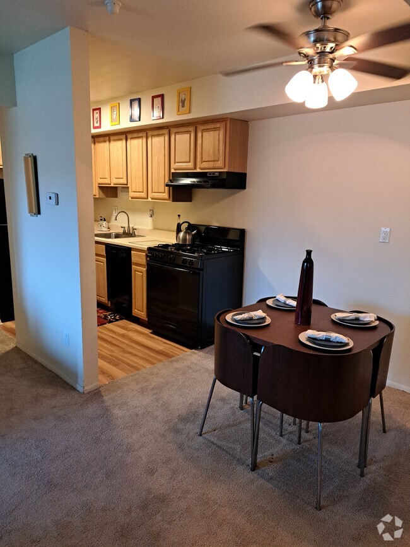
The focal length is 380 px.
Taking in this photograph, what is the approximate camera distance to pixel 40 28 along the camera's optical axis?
2469 mm

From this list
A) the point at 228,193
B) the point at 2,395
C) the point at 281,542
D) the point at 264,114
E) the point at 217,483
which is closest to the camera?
the point at 281,542

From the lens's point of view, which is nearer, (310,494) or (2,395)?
(310,494)

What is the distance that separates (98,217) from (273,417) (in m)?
4.27

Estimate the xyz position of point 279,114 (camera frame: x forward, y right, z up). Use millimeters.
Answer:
(3391, 664, 1413)

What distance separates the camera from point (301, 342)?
1935 mm

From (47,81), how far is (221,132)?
1535 mm

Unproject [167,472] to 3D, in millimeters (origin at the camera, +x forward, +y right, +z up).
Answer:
(2109, -208, -1099)

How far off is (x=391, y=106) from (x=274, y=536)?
289 cm

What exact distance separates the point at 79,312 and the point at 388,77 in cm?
245

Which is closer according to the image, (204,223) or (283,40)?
(283,40)

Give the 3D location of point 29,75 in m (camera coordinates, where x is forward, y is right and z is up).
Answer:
(2.87, -1.32, 1.49)

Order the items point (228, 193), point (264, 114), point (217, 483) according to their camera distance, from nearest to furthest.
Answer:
point (217, 483)
point (264, 114)
point (228, 193)

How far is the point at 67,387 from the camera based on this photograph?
2.99 meters

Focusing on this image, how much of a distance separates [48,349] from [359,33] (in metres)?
3.29

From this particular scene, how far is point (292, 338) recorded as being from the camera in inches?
79.6

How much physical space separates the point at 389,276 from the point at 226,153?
179 cm

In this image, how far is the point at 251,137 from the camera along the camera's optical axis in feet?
12.3

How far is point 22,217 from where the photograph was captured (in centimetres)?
327

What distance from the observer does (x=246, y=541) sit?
170cm

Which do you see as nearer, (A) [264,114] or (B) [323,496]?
(B) [323,496]

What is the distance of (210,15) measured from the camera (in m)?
2.18

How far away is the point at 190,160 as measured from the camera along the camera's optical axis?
12.6 feet
